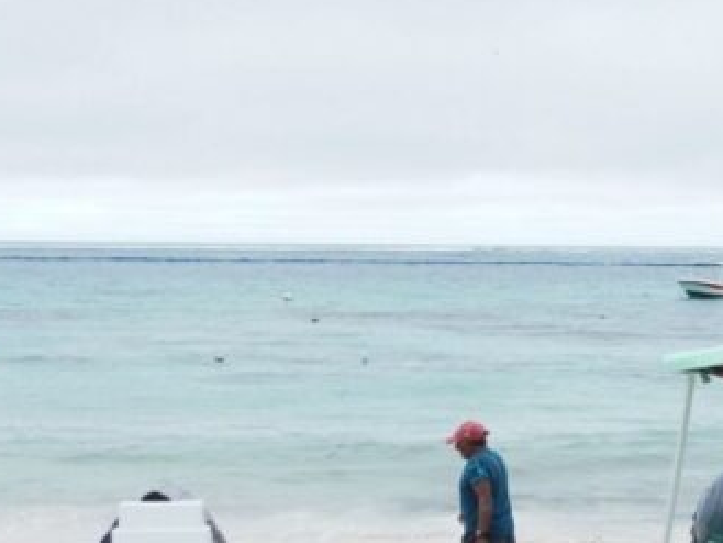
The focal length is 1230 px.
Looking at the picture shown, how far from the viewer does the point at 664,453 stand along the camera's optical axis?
20863 mm

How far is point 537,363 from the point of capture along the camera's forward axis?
38.2 m

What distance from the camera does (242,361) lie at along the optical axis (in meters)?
38.0

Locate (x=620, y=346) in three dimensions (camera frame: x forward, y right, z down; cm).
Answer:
(4575, 973, 284)

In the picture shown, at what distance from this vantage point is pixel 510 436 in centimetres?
2300

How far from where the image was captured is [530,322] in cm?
5908

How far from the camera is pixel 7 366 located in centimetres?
3698

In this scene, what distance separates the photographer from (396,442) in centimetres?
2204

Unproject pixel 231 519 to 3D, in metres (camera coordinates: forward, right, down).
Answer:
(16.29, -1.74, 3.35)

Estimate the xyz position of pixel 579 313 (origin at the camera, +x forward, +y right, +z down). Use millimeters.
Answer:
(67991, 12101, 2391)

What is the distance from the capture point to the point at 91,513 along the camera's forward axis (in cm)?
1647

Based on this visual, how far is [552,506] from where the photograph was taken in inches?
660
